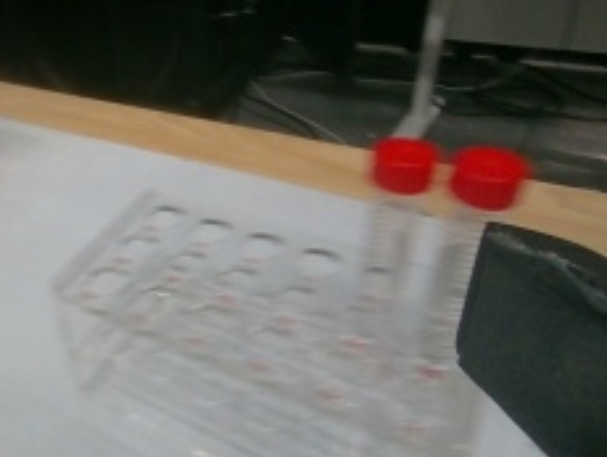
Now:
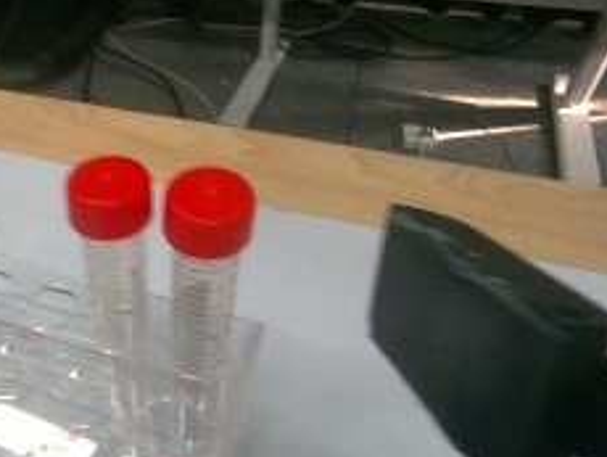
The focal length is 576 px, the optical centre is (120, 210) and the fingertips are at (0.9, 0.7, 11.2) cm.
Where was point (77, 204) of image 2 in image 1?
[383, 166]
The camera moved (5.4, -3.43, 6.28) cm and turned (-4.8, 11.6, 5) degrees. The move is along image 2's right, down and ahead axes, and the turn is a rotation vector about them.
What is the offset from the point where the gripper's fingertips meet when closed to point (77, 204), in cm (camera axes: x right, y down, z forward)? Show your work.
Same point in image 1: (383, 166)
Lens distortion: small
Corrected for the turn = (383, 166) rotated by (4.8, -11.6, -5) degrees = (248, 105)
Disparity in x = 248 - 77 = 171 px
Pixels from centre = 248 - 120 = 128 px
Depth = (focal length * move right - pixels from centre * move ahead) / disparity = (576 * 5.4 - 128 * 6.28) / 171 = (3110.4 - 803.84) / 171 = 2306.56 / 171 = 13.5 cm
Right of the camera = (x - centre x) * depth / focal length = (77 - 120) * 13.5 / 576 = -1.0 cm
Down from the camera = (y - centre y) * depth / focal length = (204 - 210) * 13.5 / 576 = -0.1 cm
From the fingertips = (right, down, depth) - fingertips = (-1.0, -0.1, 13.5) - (0.9, 0.7, 11.2) = (-1.9, -0.8, 2.3) cm
Is that point where the fingertips would close? no
